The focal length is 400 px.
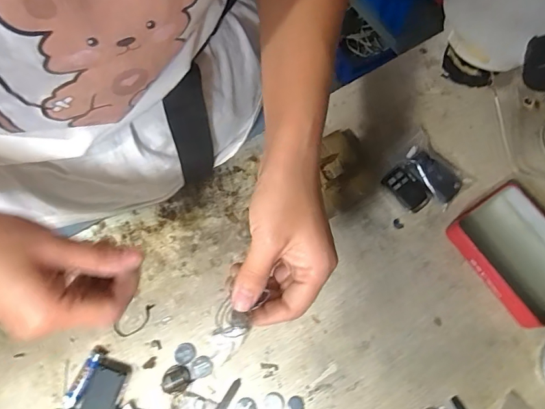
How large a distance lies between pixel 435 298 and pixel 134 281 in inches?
11.87

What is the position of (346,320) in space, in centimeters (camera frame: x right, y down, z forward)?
(7.7, 11.9, 41.4)

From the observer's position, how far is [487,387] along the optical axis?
0.386 metres

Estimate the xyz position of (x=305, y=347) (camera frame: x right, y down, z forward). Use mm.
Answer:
(34, 142, 406)

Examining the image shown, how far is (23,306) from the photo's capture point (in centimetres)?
23.2

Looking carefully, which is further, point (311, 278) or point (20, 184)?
point (20, 184)

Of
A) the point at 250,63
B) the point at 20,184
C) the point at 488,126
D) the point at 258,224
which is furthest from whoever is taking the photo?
the point at 488,126

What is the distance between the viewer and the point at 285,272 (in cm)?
29.1

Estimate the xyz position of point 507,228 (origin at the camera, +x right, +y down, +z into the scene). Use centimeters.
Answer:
(26.4, 2.7, 43.5)

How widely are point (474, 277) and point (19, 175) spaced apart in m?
0.429

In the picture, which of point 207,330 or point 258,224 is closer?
point 258,224

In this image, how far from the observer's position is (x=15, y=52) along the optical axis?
180 millimetres

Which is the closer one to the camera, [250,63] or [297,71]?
[297,71]

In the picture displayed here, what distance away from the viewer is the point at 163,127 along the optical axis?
0.332 m

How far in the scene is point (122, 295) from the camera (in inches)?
10.42

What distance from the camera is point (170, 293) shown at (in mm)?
427

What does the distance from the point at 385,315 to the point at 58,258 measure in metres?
0.307

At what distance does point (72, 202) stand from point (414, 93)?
15.65 inches

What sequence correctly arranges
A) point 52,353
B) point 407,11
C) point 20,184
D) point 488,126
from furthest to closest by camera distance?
point 407,11 > point 488,126 > point 52,353 > point 20,184

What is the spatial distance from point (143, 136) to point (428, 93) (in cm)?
35.3

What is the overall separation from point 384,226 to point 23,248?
0.333m

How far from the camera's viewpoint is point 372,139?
47.4 centimetres

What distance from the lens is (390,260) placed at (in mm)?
434
